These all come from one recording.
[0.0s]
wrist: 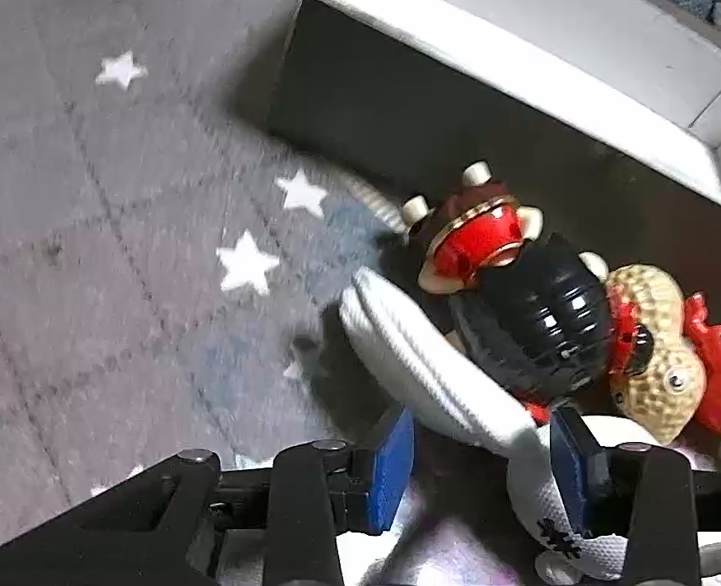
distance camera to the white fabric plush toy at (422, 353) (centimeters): 15.2
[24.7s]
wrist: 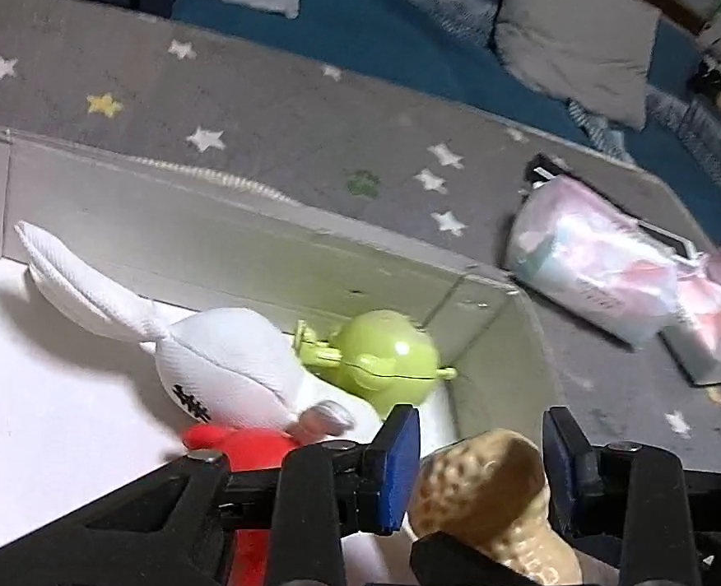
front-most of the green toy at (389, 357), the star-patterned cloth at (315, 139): green toy
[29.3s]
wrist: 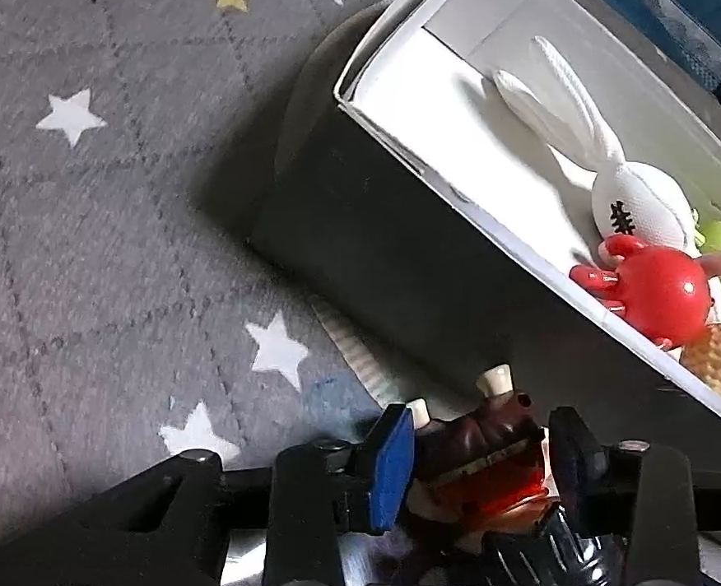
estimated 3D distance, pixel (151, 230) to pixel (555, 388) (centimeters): 13.1
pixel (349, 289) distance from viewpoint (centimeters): 18.3
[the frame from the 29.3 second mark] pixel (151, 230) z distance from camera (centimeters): 17.5
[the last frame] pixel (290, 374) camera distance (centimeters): 17.8
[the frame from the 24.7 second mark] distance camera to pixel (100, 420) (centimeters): 21.8
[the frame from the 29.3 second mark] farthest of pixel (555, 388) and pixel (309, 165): pixel (555, 388)
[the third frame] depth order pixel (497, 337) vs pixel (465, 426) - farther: pixel (497, 337)
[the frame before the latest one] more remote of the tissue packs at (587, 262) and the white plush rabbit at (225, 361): tissue packs
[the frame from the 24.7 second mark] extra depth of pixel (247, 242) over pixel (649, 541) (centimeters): 18.1
